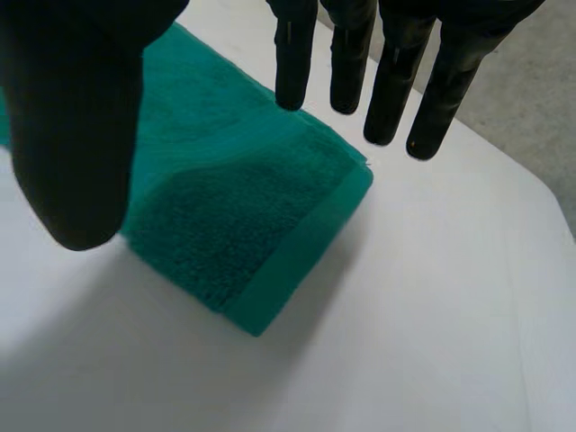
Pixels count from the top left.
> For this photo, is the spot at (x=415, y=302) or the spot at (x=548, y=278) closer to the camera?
the spot at (x=415, y=302)
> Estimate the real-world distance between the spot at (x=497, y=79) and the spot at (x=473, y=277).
44.8 centimetres
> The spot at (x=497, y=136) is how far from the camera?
60.4 centimetres
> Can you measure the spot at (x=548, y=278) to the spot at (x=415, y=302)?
21.9 centimetres
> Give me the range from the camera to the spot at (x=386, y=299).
19.9 centimetres
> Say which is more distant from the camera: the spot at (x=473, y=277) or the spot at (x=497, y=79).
the spot at (x=497, y=79)
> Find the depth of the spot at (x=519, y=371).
21.9 centimetres
